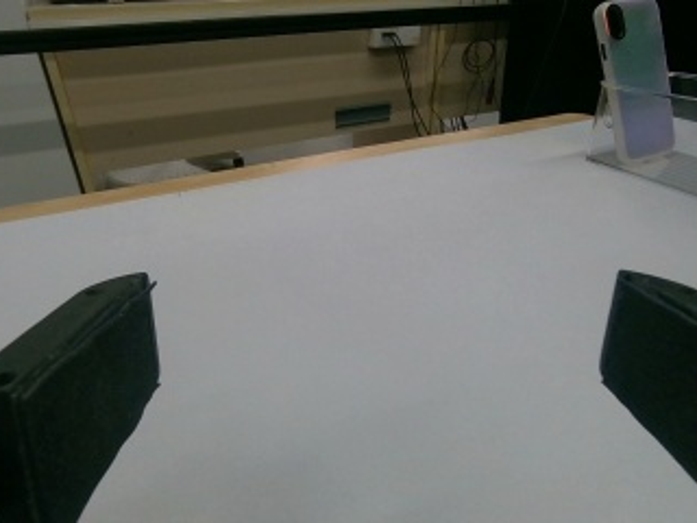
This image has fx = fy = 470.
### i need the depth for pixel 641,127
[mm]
About 420 mm

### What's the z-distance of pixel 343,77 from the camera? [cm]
About 152.7 cm

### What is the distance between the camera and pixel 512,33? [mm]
About 1475 mm

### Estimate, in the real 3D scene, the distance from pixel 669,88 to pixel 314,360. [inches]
About 17.8 in

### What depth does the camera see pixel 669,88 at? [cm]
About 46.2 cm

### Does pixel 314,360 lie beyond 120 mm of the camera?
Yep

